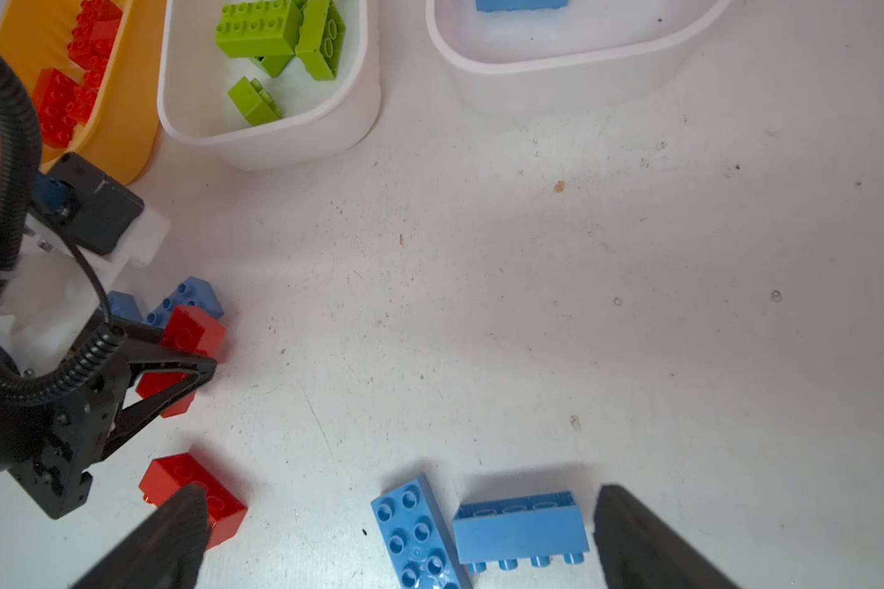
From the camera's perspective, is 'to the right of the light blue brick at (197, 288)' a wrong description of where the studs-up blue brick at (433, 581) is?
No

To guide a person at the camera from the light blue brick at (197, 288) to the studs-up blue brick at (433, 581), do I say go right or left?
Right

